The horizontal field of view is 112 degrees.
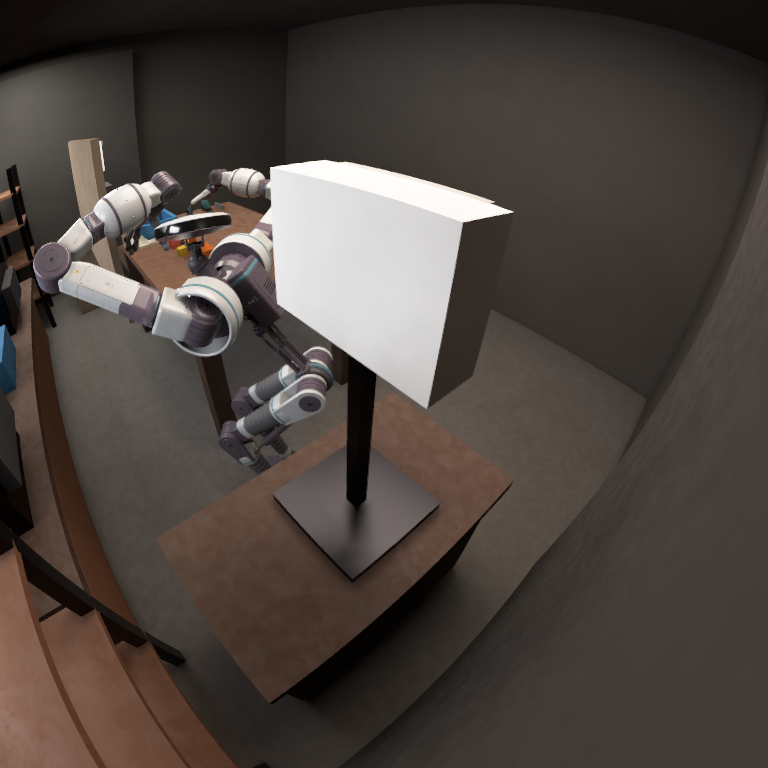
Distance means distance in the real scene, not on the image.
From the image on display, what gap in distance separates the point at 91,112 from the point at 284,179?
4.093m

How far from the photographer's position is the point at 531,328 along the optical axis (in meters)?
3.250

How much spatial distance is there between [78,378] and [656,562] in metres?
3.295

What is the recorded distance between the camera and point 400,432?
1.315 metres

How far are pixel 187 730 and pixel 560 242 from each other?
3.494m

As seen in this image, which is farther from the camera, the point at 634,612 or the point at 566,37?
the point at 566,37

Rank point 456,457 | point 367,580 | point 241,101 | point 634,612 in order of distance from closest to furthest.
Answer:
point 634,612 → point 367,580 → point 456,457 → point 241,101

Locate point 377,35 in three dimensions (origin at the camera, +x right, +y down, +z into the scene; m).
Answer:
(-0.063, -3.398, 2.764)

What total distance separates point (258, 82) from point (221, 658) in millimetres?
5459

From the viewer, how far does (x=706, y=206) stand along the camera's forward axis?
5.761 feet

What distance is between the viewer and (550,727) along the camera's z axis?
6.82 inches

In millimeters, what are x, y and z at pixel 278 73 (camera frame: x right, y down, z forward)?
(-1329, -3911, 3736)

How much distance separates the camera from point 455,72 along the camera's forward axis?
252.8cm

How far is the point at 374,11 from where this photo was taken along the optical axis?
2599 millimetres

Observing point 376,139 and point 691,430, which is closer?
point 691,430

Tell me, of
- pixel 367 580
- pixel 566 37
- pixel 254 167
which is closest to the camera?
pixel 367 580

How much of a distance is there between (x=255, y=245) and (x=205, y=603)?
44.90 inches

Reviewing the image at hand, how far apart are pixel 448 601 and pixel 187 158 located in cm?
490.7

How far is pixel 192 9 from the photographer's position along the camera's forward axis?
200.3cm

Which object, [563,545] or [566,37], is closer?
[563,545]

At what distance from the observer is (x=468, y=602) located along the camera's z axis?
4.952 ft

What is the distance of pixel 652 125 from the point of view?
69.15 inches

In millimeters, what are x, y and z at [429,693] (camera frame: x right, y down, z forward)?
(135, 919, 908)
